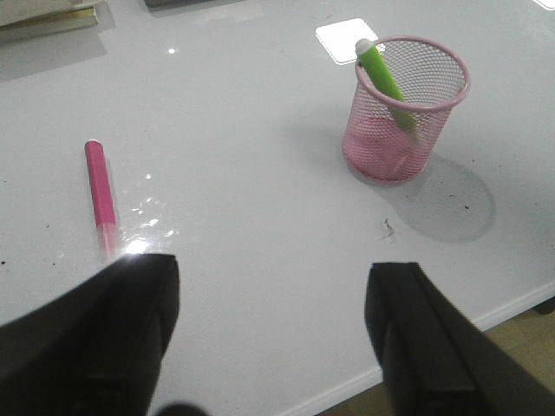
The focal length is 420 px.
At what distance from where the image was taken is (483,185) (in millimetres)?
394

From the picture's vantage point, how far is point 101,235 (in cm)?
35.4

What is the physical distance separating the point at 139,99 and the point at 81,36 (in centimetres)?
13.4

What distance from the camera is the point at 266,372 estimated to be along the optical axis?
298mm

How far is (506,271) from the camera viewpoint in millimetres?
346

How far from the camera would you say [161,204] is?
375 mm

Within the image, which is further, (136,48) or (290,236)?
(136,48)

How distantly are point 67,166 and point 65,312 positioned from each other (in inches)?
13.92

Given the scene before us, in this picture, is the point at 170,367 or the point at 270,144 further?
the point at 270,144

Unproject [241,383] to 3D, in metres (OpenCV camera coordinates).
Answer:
(-0.025, 0.133, 0.293)

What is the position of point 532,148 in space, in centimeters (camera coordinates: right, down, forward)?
(25.1, -4.0, 42.2)

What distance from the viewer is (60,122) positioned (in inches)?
16.84

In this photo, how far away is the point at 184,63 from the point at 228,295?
0.921 ft

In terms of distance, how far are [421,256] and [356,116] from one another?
128 mm

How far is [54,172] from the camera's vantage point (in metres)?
0.39

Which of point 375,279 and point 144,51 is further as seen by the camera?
point 144,51

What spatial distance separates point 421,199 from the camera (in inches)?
15.10

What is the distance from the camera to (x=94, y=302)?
86 mm

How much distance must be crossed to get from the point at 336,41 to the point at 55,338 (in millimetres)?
497

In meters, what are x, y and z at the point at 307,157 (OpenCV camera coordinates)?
(0.028, -0.030, 0.410)

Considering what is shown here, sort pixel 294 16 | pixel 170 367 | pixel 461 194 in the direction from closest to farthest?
pixel 170 367 → pixel 461 194 → pixel 294 16

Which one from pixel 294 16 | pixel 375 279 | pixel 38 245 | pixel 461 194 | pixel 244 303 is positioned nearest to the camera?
pixel 375 279

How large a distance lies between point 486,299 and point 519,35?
14.30 inches
